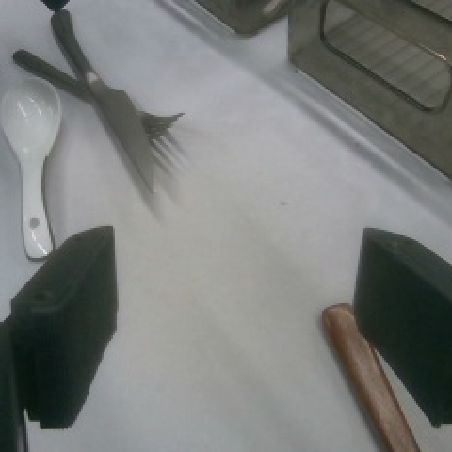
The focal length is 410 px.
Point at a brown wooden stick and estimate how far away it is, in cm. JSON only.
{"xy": [366, 375], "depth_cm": 17.1}
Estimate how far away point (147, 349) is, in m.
0.20
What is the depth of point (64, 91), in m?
0.30
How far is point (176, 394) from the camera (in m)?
0.18
